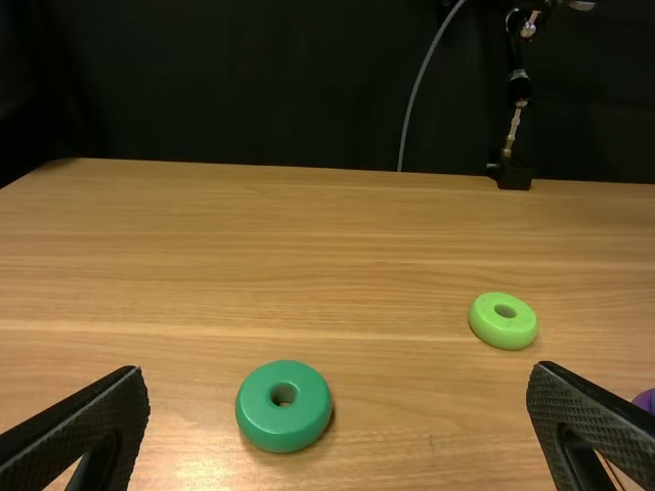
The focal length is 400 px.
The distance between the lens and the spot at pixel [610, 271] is 16.1 in.
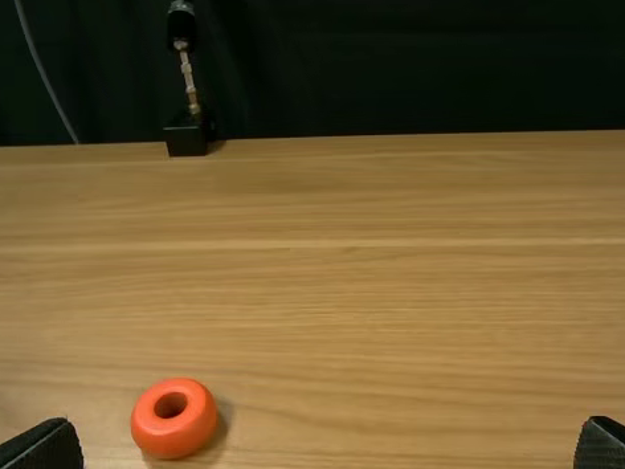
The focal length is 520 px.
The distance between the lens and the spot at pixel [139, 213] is 19.3 in.
